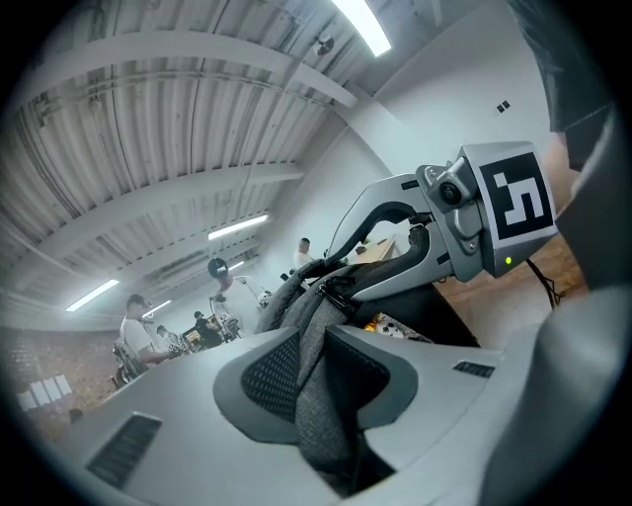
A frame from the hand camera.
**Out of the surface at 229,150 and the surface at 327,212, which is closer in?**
The surface at 229,150.

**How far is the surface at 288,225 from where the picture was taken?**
~12.4 ft.

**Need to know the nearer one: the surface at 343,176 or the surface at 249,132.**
The surface at 249,132.

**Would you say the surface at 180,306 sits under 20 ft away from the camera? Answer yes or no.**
Yes.

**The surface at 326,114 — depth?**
~6.5 ft.

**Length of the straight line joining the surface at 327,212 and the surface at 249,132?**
~6.5 ft.

